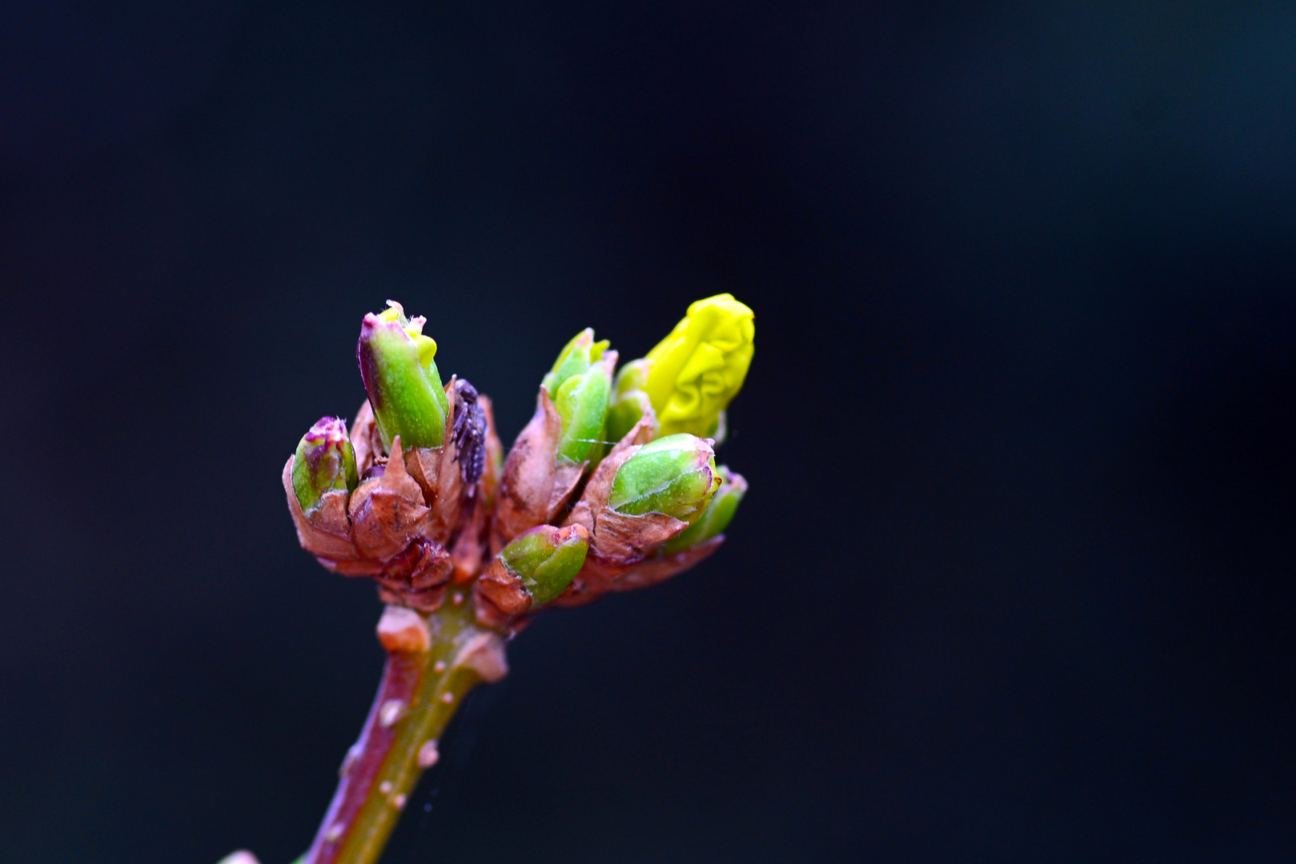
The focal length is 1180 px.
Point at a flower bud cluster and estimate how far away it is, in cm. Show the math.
Pixel: (552, 481)
Opposite edges: (292, 512), (720, 430)
Span in pixels = √((720 - 292)² + (512 - 430)²) = 436 px
Real span ≈ 1.8 cm
Depth = focal length · real span / span in pixels = 1180 · 1.8 / 436 = 4.9 cm
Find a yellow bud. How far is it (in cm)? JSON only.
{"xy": [700, 366], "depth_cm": 4.9}
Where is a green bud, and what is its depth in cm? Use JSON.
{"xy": [402, 378], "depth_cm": 4.5}
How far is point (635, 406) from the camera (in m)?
0.050
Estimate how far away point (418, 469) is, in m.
0.046
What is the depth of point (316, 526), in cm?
4.6
